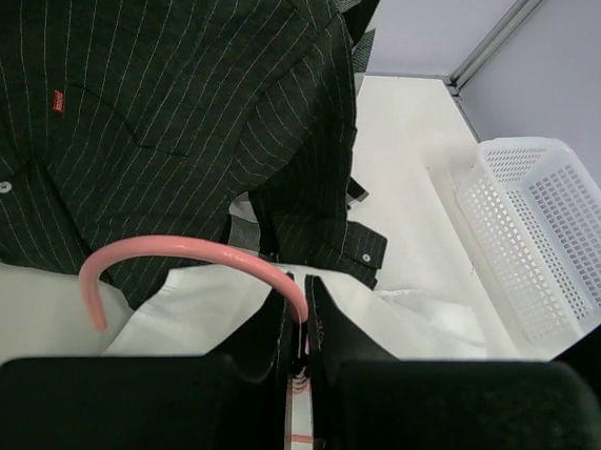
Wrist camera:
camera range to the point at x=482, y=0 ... 28.9 in.
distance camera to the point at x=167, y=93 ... 10.8 in.
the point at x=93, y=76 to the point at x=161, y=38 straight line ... 2.7 in.
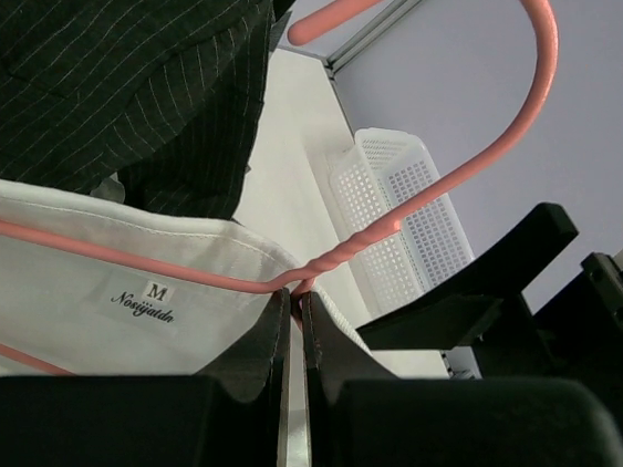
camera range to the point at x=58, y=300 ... 6.6 in.
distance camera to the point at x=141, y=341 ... 7.1 in.
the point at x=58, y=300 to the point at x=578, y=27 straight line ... 32.8 in.
